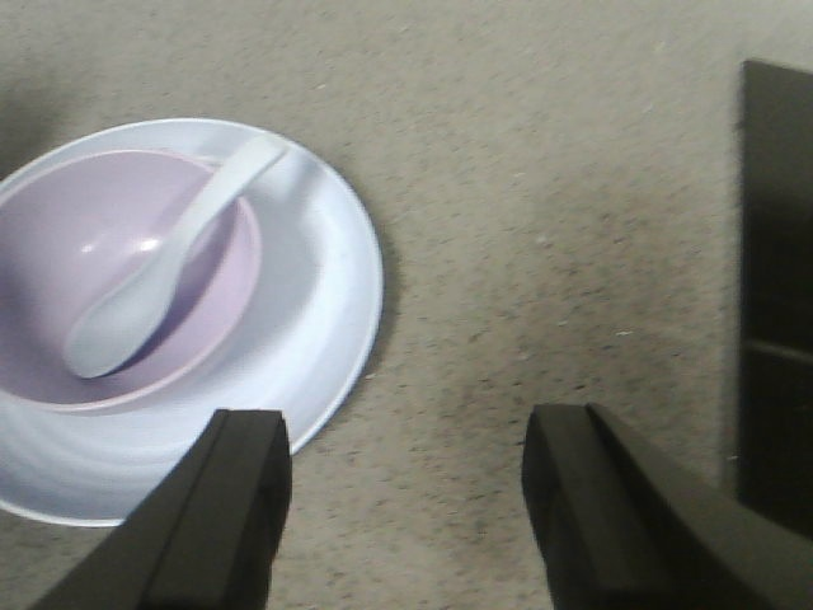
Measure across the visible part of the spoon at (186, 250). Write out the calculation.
Actual span: about 15.1 cm
Opposite edges: (72, 372), (284, 146)
Span in the image = sqrt((284 - 72)^2 + (372 - 146)^2) = 310 px
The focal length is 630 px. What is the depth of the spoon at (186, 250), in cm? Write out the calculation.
Depth = focal length * actual span / span in the image = 630 * 15.1 / 310 = 30.7 cm
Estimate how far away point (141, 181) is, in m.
0.33
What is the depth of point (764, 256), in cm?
37.5
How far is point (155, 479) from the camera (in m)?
0.29
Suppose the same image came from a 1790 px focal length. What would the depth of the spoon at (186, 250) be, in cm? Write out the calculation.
Depth = focal length * actual span / span in the image = 1790 * 15.1 / 310 = 87.2 cm
